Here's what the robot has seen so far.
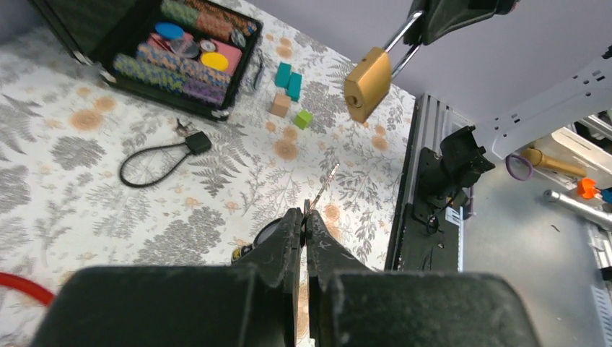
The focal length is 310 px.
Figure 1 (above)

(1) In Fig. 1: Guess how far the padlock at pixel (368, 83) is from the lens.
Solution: roughly 14.8 centimetres
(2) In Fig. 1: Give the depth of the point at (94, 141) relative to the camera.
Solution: roughly 45.3 centimetres
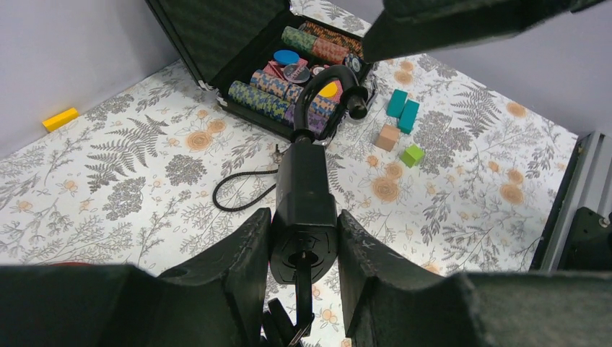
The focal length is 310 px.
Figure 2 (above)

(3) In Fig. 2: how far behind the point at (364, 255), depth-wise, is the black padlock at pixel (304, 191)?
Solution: roughly 4.0 centimetres
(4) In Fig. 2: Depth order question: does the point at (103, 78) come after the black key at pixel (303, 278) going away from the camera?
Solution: yes
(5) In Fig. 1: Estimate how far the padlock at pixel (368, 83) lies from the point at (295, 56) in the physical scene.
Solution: roughly 63.3 centimetres
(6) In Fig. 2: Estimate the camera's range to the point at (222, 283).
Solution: roughly 6.5 centimetres
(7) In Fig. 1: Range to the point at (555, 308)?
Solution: roughly 60.1 centimetres
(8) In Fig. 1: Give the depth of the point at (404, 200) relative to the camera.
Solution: roughly 61.1 centimetres
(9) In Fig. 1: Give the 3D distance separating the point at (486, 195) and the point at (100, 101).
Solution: roughly 78.8 centimetres
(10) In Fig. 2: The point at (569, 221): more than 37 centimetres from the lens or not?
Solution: yes
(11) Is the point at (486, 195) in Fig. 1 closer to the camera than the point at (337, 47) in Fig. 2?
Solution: no
